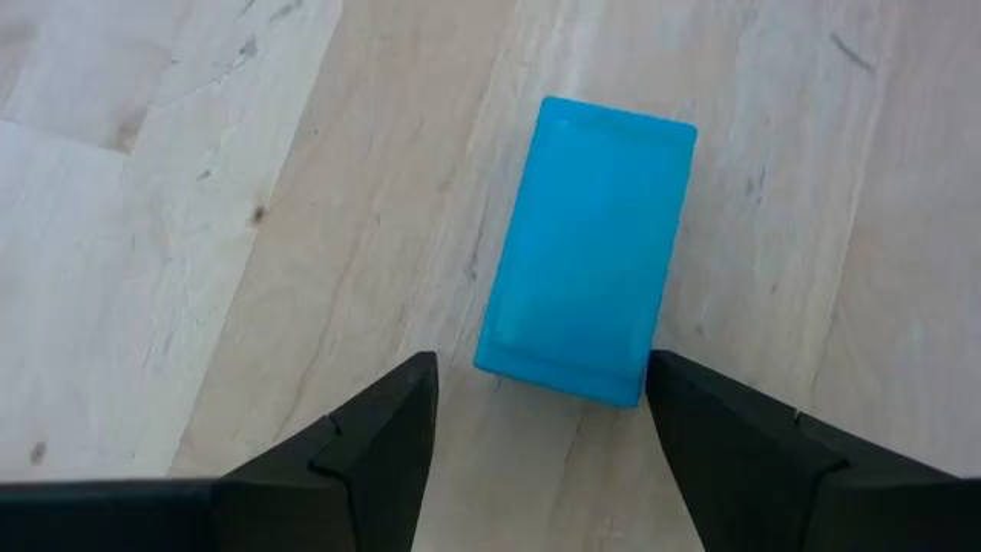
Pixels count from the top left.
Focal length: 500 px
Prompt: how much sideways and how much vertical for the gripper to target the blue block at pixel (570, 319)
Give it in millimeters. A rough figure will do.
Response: Right by 6 mm, up by 13 mm.

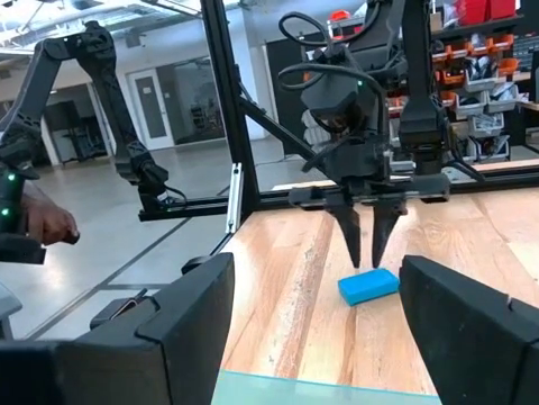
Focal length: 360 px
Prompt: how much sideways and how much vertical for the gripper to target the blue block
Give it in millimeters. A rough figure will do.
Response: Right by 93 mm, down by 174 mm.

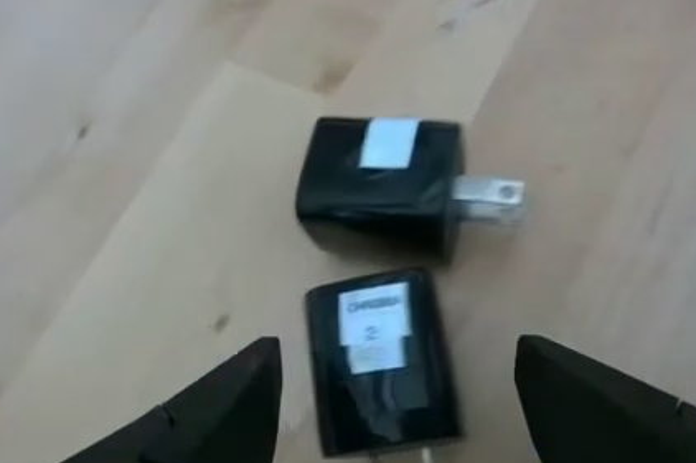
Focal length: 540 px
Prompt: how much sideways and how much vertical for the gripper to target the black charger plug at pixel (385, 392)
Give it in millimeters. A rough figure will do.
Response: Left by 2 mm, down by 9 mm.

